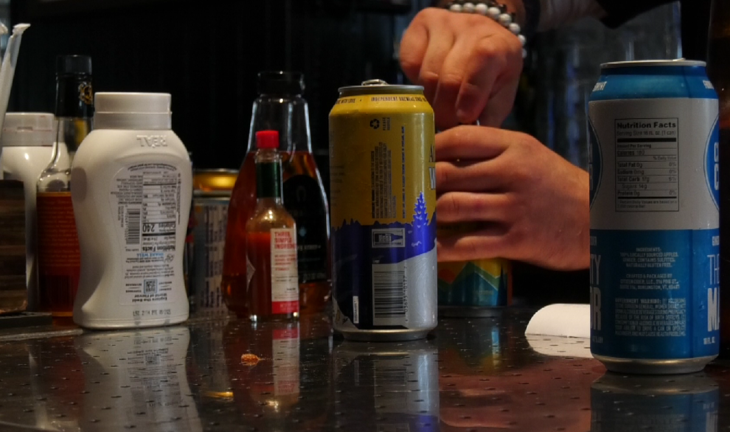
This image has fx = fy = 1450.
* **the hot sauce bottle at (x=271, y=241) / the white bottle cap at (x=132, y=111) larger:** the hot sauce bottle
* **the white plastic object at (x=132, y=215) longest visible dimension:** 15.3 centimeters
* **the small can at (x=654, y=218) vs the hot sauce bottle at (x=271, y=241) nearer camera:** the small can
* **bigger of the yellow beer can at (x=384, y=212) and the condiment bottle at (x=58, y=189):** the condiment bottle
